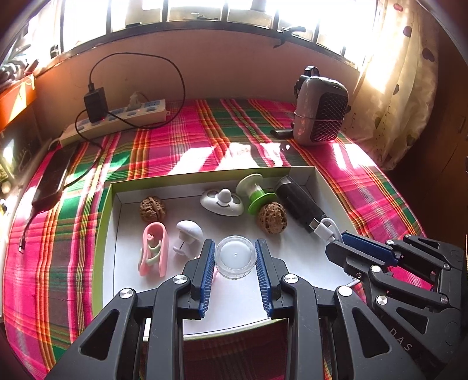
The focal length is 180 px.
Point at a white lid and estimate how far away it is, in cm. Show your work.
Position in the image: (234, 253)
Opposite edges: (235, 235), (235, 279)
Apparent size = 279 - 235 = 44 px
Real size ~ 2.9 cm
Depth = focal length * real size / apparent size = 180 * 2.9 / 44 = 11.9 cm
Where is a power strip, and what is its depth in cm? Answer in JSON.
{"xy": [151, 112], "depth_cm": 29.2}
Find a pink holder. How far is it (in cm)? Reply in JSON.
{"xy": [153, 252], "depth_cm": 14.0}
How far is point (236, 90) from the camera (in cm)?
42.4
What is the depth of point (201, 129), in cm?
30.3
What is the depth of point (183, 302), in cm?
6.7
